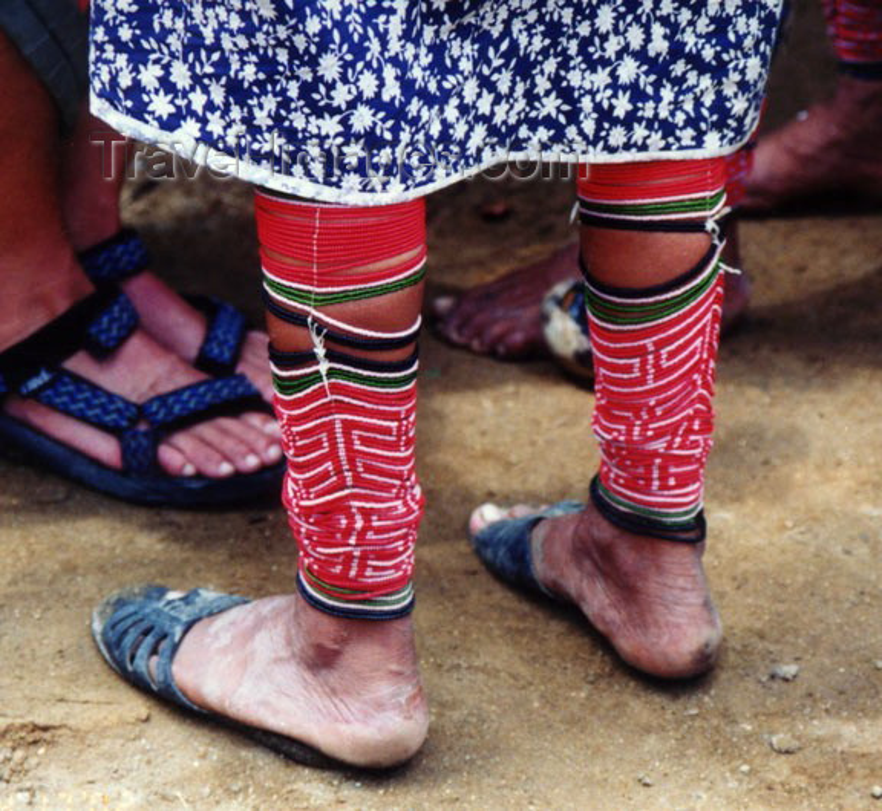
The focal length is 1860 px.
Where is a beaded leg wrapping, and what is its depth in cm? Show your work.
Pixel: (348, 397)
Edges: (336, 207), (360, 617)
Size in the image = √((360 − 336)² + (617 − 207)²) = 411 px
Real size ≈ 26.0 cm
Distance = focal length × real size ÷ size in the image = 1860 × 26.0 ÷ 411 = 117.7 cm
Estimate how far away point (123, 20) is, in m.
1.080
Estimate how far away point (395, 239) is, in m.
1.134
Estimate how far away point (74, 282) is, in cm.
164.0
